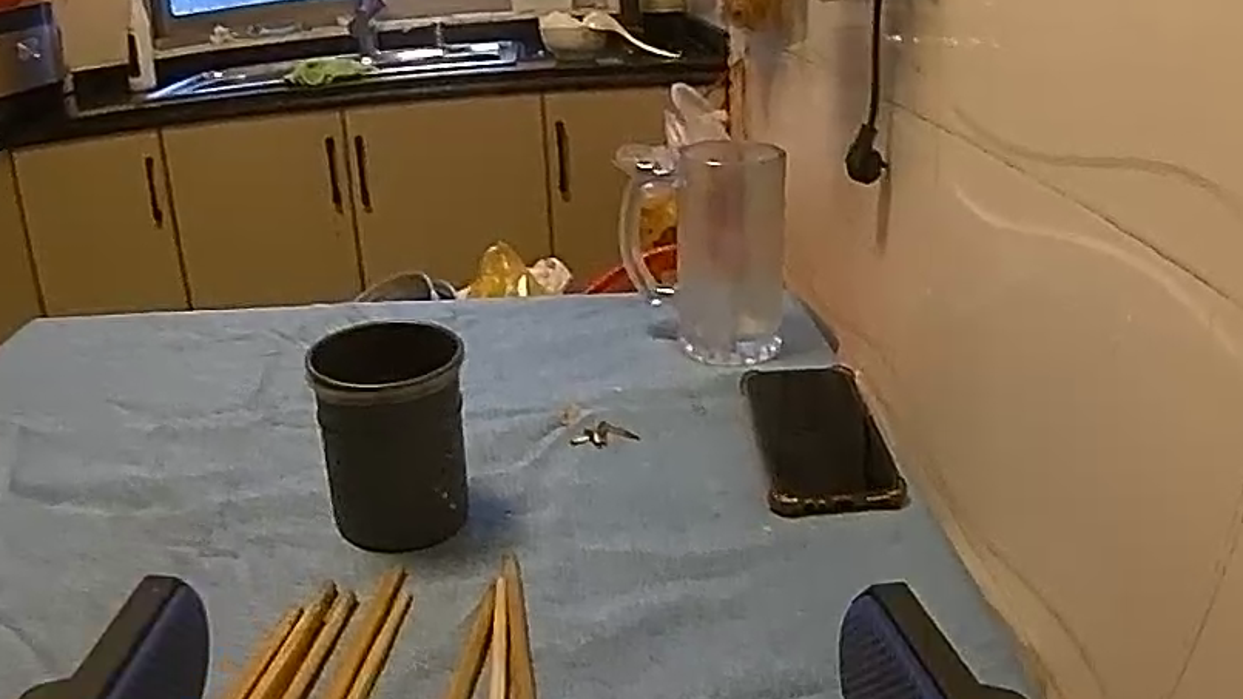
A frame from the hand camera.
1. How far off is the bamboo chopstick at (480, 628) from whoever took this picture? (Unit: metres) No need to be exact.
That's 0.42 m.
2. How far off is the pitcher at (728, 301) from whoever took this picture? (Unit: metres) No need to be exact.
That's 0.66 m.
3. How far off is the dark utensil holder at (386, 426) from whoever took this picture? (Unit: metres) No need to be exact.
That's 0.46 m.
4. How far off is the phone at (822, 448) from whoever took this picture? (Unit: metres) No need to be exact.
That's 0.54 m.
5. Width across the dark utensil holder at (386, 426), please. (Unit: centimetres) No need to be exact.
roughly 7 cm
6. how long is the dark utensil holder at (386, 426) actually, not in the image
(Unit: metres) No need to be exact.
Estimated 0.13 m.
